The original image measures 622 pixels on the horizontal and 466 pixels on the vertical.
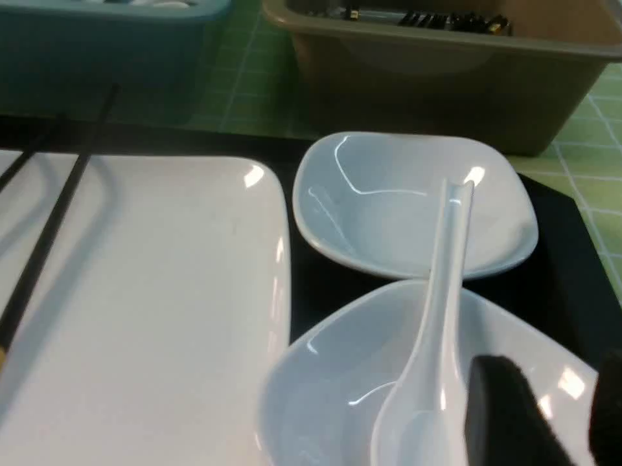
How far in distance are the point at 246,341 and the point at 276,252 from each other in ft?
0.168

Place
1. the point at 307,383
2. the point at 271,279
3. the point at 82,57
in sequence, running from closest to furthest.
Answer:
the point at 307,383
the point at 271,279
the point at 82,57

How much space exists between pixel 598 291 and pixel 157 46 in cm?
27.5

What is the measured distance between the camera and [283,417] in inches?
8.43

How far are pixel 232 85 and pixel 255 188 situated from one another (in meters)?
0.146

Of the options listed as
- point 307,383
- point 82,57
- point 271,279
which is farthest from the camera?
point 82,57

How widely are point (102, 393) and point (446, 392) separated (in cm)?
13.7

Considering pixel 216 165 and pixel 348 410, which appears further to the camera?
pixel 216 165

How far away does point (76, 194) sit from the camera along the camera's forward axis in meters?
0.328

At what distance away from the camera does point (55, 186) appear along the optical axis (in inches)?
13.06

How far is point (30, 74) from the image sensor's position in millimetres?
380

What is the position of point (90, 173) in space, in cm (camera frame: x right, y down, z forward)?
(-12.4, -3.4, 34.0)

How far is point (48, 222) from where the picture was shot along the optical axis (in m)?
0.308

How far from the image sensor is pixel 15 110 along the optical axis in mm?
412

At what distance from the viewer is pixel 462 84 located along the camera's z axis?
0.338 m

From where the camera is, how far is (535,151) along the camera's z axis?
38.5 centimetres

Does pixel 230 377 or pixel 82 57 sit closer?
pixel 230 377

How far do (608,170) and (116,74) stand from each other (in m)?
0.322

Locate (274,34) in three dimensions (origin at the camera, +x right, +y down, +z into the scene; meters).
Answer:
(-0.030, -0.166, 0.499)

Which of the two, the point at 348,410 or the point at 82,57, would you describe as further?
the point at 82,57

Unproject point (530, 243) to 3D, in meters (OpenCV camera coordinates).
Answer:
(0.104, 0.005, 0.275)

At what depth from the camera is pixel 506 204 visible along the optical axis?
306 millimetres

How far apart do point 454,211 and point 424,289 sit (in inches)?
1.47
